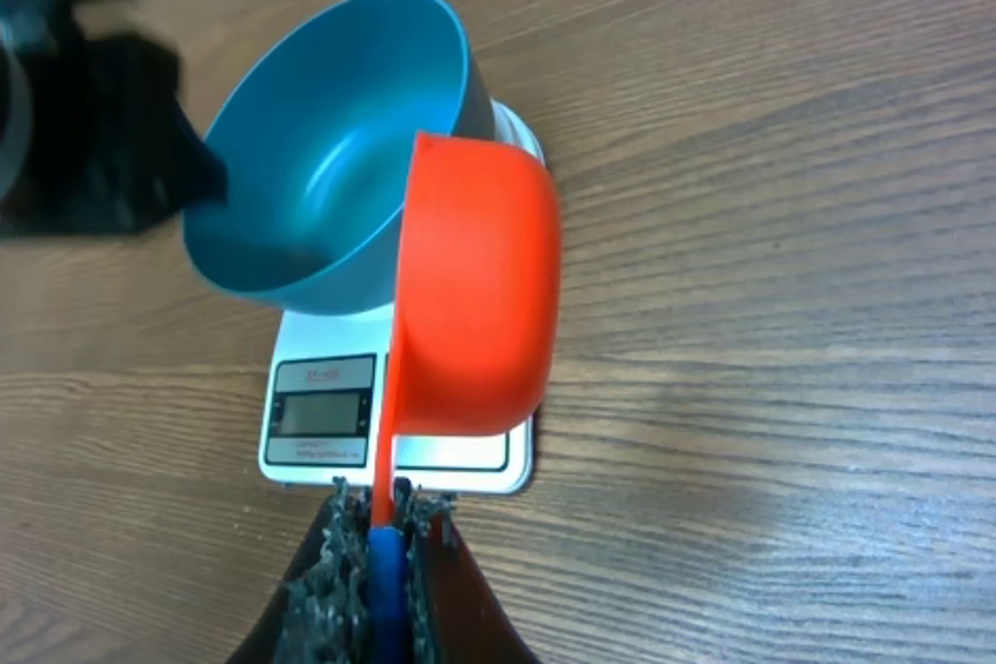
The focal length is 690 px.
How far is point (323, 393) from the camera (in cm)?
35.2
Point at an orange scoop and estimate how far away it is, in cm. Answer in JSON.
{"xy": [481, 235], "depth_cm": 11.5}
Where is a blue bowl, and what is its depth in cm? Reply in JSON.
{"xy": [369, 81], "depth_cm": 37.6}
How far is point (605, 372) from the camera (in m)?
0.295
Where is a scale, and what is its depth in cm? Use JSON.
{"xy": [327, 376], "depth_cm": 35.4}
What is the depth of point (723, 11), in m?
0.347
